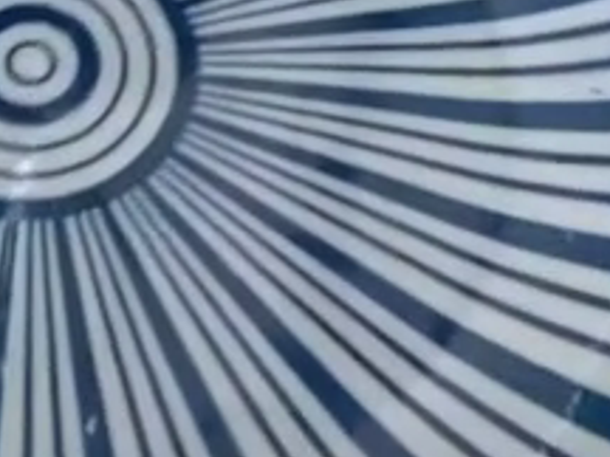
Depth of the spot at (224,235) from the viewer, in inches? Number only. 4.9
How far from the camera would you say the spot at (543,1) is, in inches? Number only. 5.4
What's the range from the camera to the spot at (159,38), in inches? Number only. 5.2
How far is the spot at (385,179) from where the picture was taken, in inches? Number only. 5.1
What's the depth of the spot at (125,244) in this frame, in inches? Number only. 4.8
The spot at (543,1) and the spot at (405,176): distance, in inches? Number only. 1.3
